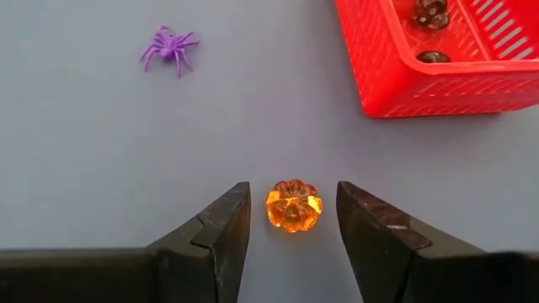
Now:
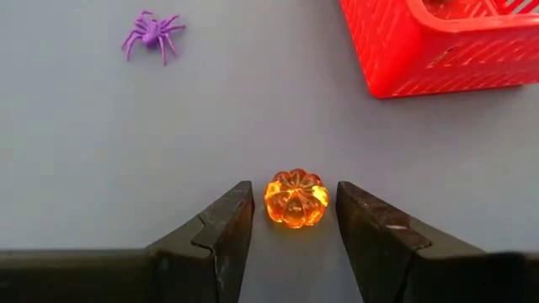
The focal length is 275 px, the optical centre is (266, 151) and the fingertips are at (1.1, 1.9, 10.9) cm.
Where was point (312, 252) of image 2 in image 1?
[307, 253]
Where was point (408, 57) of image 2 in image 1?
[397, 88]
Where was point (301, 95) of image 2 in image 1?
[303, 110]
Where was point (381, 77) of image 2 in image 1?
[375, 100]
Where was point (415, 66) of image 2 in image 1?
[402, 95]
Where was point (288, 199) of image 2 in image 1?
[286, 206]
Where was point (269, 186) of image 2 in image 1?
[270, 194]
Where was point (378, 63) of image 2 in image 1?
[372, 88]
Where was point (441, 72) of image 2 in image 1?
[426, 101]
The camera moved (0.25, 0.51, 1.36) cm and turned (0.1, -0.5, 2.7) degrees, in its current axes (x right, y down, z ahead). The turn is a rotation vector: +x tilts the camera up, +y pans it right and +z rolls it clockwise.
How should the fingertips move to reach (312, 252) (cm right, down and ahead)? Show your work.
In image 1: (307, 253)
Lens distortion: small
Without the rotation = (307, 253) rotated by (-0.1, 0.5, -2.7) degrees = (314, 252)
Disparity in x = 314 − 312 = 2 px, too small to triangulate
Depth ≈ 10.4 cm
Right of the camera = (x − centre x) × depth ÷ focal length = (312 − 266) × 10.4 ÷ 275 = 1.7 cm
Down from the camera = (y − centre y) × depth ÷ focal length = (252 − 151) × 10.4 ÷ 275 = 3.8 cm
From the fingertips = (right, down, depth) − fingertips = (1.7, 3.8, 10.4) − (1.1, 1.9, 10.9) = (0.6, 1.9, -0.5) cm
Between the fingers? maybe
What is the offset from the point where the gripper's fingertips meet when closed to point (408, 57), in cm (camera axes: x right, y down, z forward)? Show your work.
In image 1: (397, 88)
Lens distortion: small
Without the rotation = (397, 88) rotated by (-0.1, 0.5, -2.7) degrees = (397, 82)
Disparity in y = 82 − 57 = 25 px
Pixels from centre = 82 − 151 = -69 px
Depth = (focal length × move down − pixels from centre × move ahead) ÷ disparity = (275 × 0.51 − (-69) × 1.36) ÷ 25 = (140.25 − (-93.84)) ÷ 25 = 234.09 ÷ 25 = 9.4 cm
Right of the camera = (x − centre x) × depth ÷ focal length = (408 − 266) × 9.4 ÷ 275 = 4.9 cm
Down from the camera = (y − centre y) × depth ÷ focal length = (57 − 151) × 9.4 ÷ 275 = -3.2 cm
From the fingertips = (right, down, depth) − fingertips = (4.9, -3.2, 9.4) − (1.1, 1.9, 10.9) = (3.8, -5.1, -1.5) cm
Between the fingers? no
